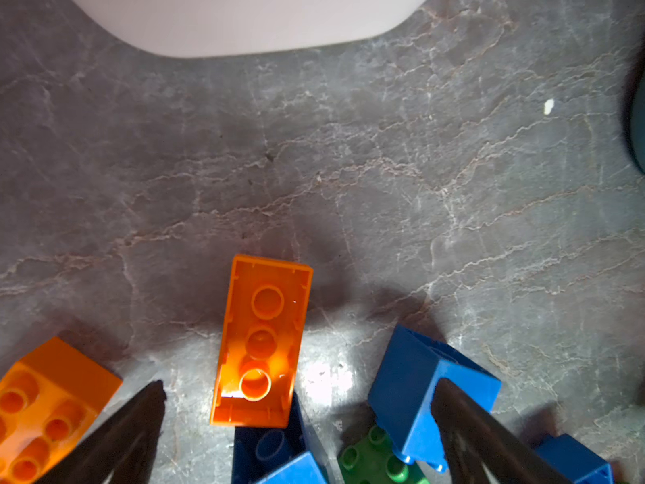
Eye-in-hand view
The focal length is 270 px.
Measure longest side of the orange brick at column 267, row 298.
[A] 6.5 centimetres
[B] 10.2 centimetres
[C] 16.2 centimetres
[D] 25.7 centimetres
A
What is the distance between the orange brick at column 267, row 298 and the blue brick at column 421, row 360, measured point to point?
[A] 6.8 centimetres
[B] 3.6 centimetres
A
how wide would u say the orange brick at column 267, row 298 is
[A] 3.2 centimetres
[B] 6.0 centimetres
A
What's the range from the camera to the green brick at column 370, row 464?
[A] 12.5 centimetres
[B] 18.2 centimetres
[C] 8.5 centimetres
A
